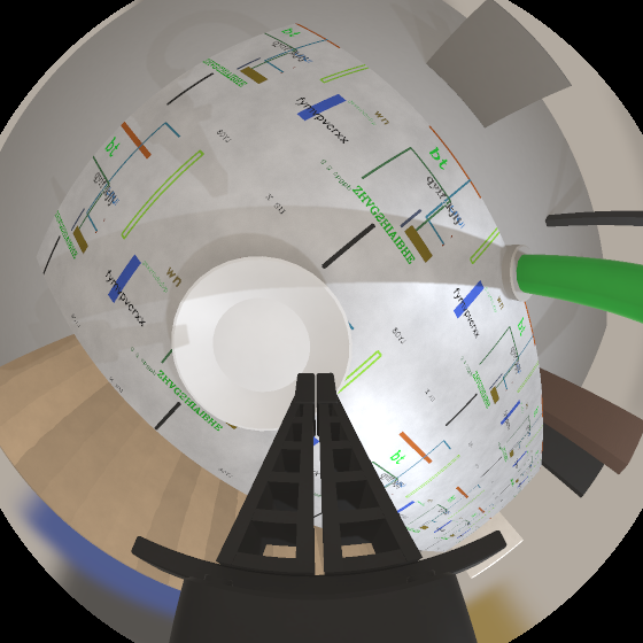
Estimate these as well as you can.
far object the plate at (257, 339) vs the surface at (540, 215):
the surface at (540, 215)
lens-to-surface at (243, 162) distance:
19 centimetres
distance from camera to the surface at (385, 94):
19 centimetres
